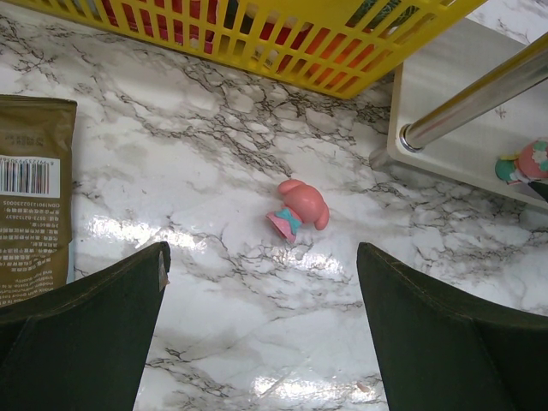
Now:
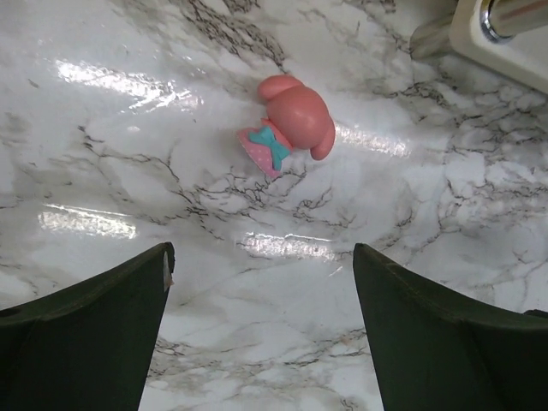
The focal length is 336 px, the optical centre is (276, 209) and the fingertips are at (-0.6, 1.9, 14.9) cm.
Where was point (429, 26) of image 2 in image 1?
[378, 150]
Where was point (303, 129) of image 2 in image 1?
[308, 209]
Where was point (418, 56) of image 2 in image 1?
[375, 167]
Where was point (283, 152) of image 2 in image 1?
[297, 224]
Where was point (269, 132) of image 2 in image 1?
[287, 211]
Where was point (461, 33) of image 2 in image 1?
[393, 149]
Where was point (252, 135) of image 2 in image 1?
[276, 213]
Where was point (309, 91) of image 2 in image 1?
[310, 187]
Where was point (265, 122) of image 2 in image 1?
[283, 206]
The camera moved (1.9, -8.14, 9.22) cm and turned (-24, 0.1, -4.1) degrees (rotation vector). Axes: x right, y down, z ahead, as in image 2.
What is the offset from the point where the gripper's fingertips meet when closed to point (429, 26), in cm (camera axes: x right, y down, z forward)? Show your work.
Match in image 1: (378, 150)
Lens distortion: small
Corrected for the turn = (378, 150) rotated by (24, -0.1, 4.1) degrees = (406, -7)
Shift in y = -7 − 26 = -33 px
Pixels from centre = -7 − 209 = -216 px
Depth = (focal length × move down − pixels from centre × move ahead) / shift = (336 × (-8.14) − (-216) × 9.22) / (-33) = (-2735.04 − (-1991.52)) / (-33) = -743.52 / (-33) = 22.5 cm
Right of the camera ≈ 10.4 cm
Down from the camera ≈ -12.4 cm
Offset = (right, down, depth) − fingertips = (10.4, -12.4, 22.5) − (-0.6, 1.9, 14.9) = (11.0, -14.3, 7.6) cm
Would closing now pinch that exact spot? no
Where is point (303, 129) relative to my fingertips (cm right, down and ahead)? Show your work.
Match in image 1: (308, 209)
Lens distortion: small
Corrected for the turn = (308, 209) rotated by (24, -0.1, 4.1) degrees = (316, 62)
Shift in y = 62 − 129 = -67 px
Pixels from centre = 62 − 209 = -147 px
Depth = (focal length × move down − pixels from centre × move ahead) / shift = (336 × (-8.14) − (-147) × 9.22) / (-67) = (-2735.04 − (-1355.34)) / (-67) = -1379.7 / (-67) = 20.6 cm
Right of the camera = (x − centre x) × depth / focal length = (303 − 276) × 20.6 / 336 = 1.7 cm
Down from the camera = (y − centre y) × depth / focal length = (129 − 209) × 20.6 / 336 = -4.9 cm
Offset = (right, down, depth) − fingertips = (1.7, -4.9, 20.6) − (-0.6, 1.9, 14.9) = (2.3, -6.8, 5.7) cm
Would closing now pinch that exact spot? no
